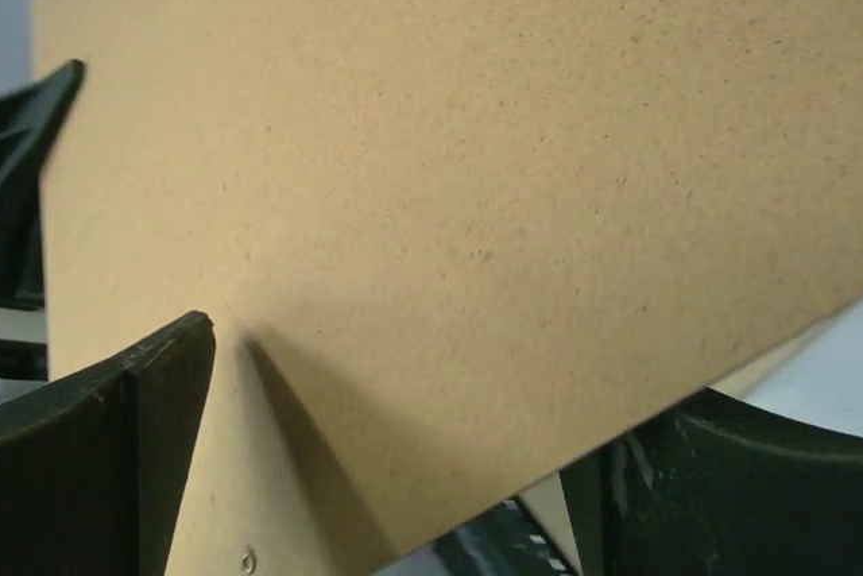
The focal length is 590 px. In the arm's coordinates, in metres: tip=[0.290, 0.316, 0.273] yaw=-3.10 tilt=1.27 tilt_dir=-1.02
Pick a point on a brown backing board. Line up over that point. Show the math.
Brown backing board: pixel (513, 163)
Spot straight below the gripper: (372, 321)
Error right in the picture: about 0.047 m
Error up in the picture: about 0.031 m
Picture right, in the arm's axes = (cos(yaw), sin(yaw)) = (cos(-3.10), sin(-3.10)) = (-0.999, -0.042)
Picture up, in the arm's axes = (-sin(yaw), cos(yaw)) = (0.042, -0.999)
Move = error right * picture right + error up * picture up = 0.047 * (-0.999, -0.042) + 0.031 * (0.042, -0.999) = (-0.046, -0.033) m
Target = tip + move = (0.290, 0.316) + (-0.046, -0.033) = (0.244, 0.283) m
Distance to move = sqrt((-0.046)^2 + (-0.033)^2) = 0.057 m
Lined up before moving (within 0.02 m)? 0.057 >= 0.02, so no
